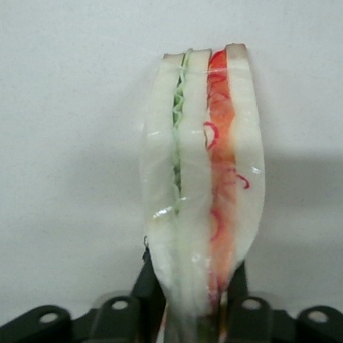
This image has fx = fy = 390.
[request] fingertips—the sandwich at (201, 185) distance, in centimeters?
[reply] 4.3 centimeters in a straight line.
